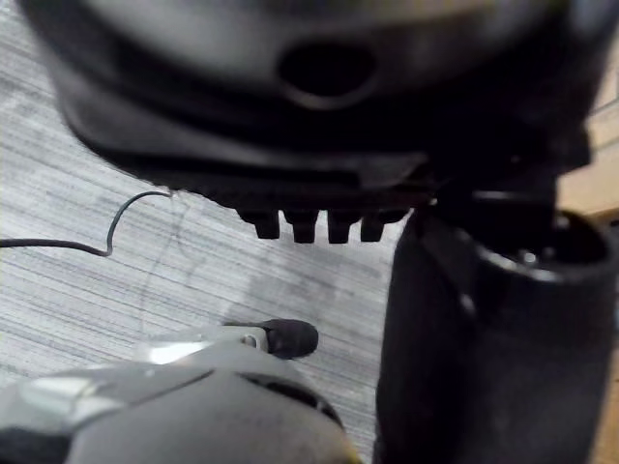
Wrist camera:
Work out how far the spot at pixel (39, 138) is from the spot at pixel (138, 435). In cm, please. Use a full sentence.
The Euclidean distance from the spot at pixel (39, 138) to the spot at pixel (138, 435) measures 74.3 centimetres.
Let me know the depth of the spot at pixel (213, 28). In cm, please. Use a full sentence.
Seen from the camera, the spot at pixel (213, 28) lies at a depth of 3.8 centimetres.
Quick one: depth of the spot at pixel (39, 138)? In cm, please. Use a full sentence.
Relative to the camera, the spot at pixel (39, 138) sits at a depth of 55.0 centimetres.
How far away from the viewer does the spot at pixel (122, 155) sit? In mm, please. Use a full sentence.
The camera is separated from the spot at pixel (122, 155) by 55 millimetres.
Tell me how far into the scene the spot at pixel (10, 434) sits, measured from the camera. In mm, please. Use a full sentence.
Relative to the camera, the spot at pixel (10, 434) sits at a depth of 62 millimetres.
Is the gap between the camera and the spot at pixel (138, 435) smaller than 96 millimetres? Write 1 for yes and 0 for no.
1
